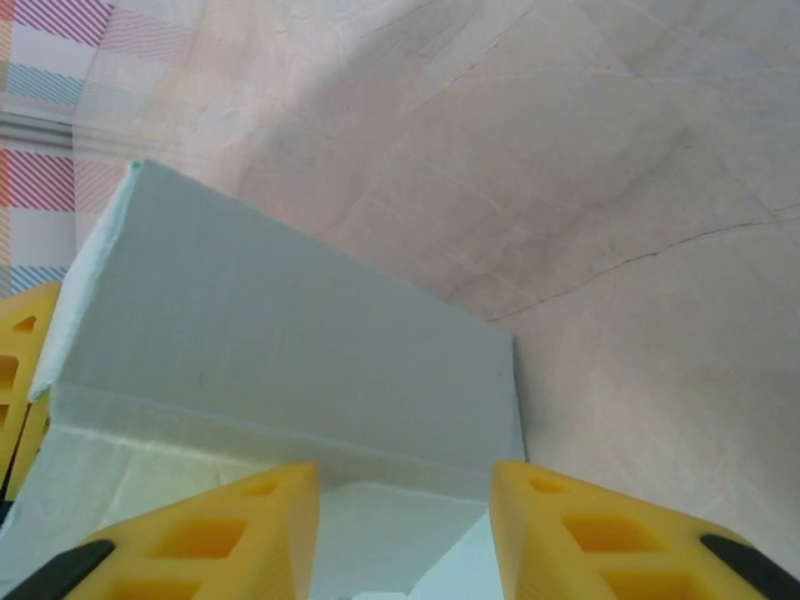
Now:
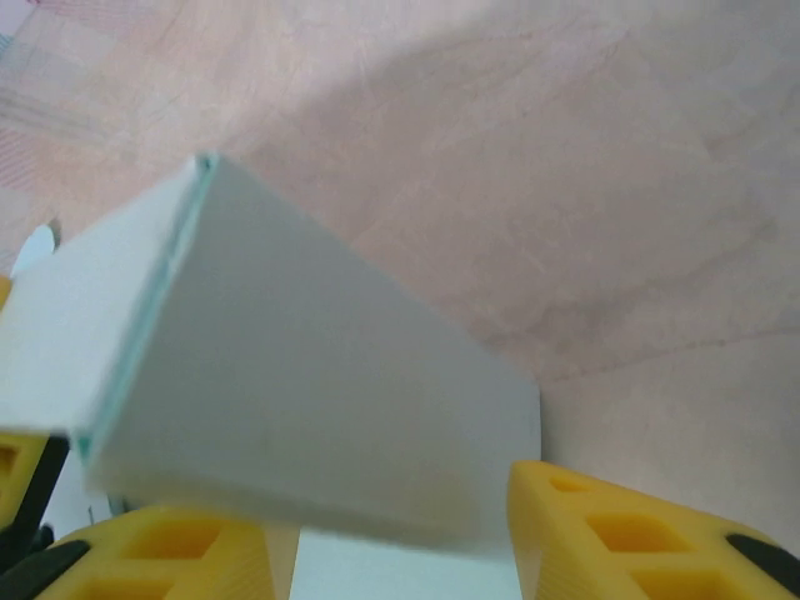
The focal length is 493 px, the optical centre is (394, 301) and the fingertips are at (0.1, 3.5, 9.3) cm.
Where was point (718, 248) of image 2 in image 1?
[643, 162]
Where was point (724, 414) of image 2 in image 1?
[660, 324]
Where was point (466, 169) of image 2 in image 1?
[431, 128]
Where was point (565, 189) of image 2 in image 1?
[512, 131]
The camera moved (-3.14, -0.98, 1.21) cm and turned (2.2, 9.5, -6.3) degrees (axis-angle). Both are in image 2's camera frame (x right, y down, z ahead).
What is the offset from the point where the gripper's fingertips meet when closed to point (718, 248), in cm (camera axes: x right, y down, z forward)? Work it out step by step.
Match in image 1: (643, 162)
Lens distortion: small
Corrected for the turn = (643, 162) rotated by (-2.2, -9.5, 6.3) degrees = (557, 212)
Disparity in x = 557 - 718 = -161 px
Pixels from centre = 557 - 394 = 163 px
Depth = (focal length * move right - pixels from centre * move ahead) / disparity = (493 * (-3.14) - 163 * 1.21) / (-161) = (-1548.02 - 197.23) / (-161) = -1745.25 / (-161) = 10.8 cm
Right of the camera = (x - centre x) * depth / focal length = (718 - 394) * 10.8 / 493 = 7.1 cm
Down from the camera = (y - centre y) * depth / focal length = (248 - 301) * 10.8 / 493 = -1.2 cm
From the fingertips = (right, down, depth) - fingertips = (7.1, -1.2, 10.8) - (0.1, 3.5, 9.3) = (7.0, -4.7, 1.5) cm
Between the fingers? no
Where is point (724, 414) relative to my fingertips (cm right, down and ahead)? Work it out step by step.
Match in image 1: (660, 324)
Lens distortion: small
Corrected for the turn = (660, 324) rotated by (-2.2, -9.5, 6.3) degrees = (558, 364)
Disparity in x = 558 - 724 = -166 px
Pixels from centre = 558 - 394 = 164 px
Depth = (focal length * move right - pixels from centre * move ahead) / disparity = (493 * (-3.14) - 164 * 1.21) / (-166) = (-1548.02 - 198.44) / (-166) = -1746.46 / (-166) = 10.5 cm
Right of the camera = (x - centre x) * depth / focal length = (724 - 394) * 10.5 / 493 = 7.0 cm
Down from the camera = (y - centre y) * depth / focal length = (414 - 301) * 10.5 / 493 = 2.4 cm
From the fingertips = (right, down, depth) - fingertips = (7.0, 2.4, 10.5) - (0.1, 3.5, 9.3) = (6.9, -1.1, 1.2) cm
Between the fingers? no
